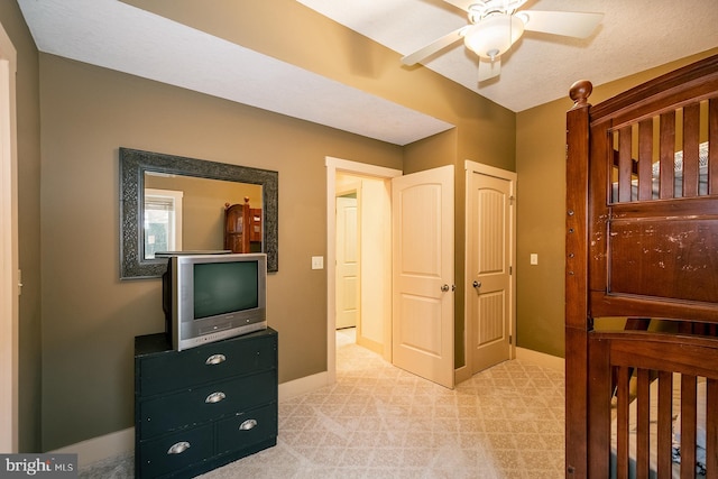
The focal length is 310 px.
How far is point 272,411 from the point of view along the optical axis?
79.0 inches

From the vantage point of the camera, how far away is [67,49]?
172cm

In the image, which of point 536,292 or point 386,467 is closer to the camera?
point 386,467

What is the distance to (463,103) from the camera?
2.89 metres

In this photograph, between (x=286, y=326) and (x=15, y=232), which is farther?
(x=286, y=326)

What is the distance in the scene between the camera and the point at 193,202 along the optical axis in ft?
7.26

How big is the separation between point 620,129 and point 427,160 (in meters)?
2.12

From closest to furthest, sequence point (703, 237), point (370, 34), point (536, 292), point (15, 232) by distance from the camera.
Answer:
point (703, 237) < point (15, 232) < point (370, 34) < point (536, 292)

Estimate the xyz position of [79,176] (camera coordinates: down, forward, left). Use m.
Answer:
(-0.37, 1.82, 1.64)

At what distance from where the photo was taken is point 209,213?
229 cm

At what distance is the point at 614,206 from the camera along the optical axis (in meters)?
0.99

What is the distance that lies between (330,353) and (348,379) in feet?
1.12

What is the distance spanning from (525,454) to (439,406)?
693 millimetres

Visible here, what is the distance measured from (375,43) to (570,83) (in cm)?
192

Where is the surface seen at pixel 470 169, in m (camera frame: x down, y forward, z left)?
(-0.66, 2.95, -1.06)

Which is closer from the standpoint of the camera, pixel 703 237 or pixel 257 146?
pixel 703 237

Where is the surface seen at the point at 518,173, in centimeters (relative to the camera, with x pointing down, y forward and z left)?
(-73, 345, -177)

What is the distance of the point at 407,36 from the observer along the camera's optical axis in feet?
7.22

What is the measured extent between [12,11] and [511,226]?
3.87m

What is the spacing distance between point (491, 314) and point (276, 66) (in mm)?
2941

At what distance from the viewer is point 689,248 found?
851 millimetres

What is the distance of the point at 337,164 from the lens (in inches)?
114

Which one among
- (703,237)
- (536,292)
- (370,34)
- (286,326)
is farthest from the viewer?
(536,292)
